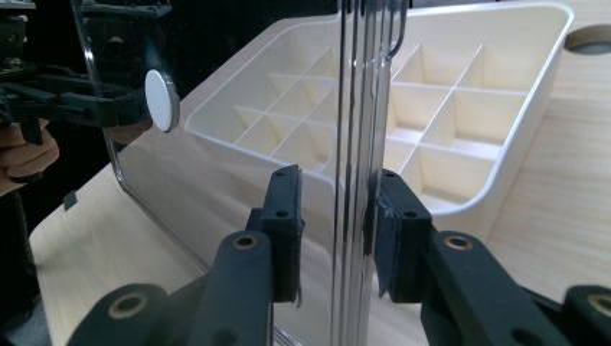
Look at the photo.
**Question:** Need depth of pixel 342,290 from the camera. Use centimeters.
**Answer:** 9.2 centimeters

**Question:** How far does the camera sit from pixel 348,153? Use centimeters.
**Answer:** 7.9 centimeters

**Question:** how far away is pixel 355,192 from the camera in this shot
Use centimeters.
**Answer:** 8.3 centimeters

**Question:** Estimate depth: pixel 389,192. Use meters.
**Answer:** 0.089 meters

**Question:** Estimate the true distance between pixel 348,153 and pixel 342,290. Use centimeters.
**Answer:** 4.1 centimeters

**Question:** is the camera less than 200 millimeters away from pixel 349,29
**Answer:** yep

